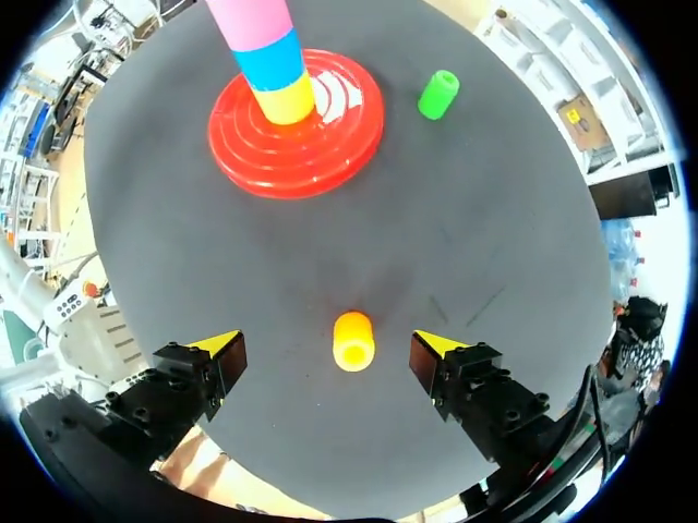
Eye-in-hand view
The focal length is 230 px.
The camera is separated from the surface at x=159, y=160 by 20.0 cm.
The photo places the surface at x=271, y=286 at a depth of 19.6 cm.
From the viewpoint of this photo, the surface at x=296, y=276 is 19.5 cm away.
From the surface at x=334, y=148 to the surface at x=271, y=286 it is 12.8 cm.
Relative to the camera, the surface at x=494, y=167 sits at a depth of 18.5 cm.
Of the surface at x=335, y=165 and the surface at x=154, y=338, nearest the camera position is the surface at x=335, y=165.
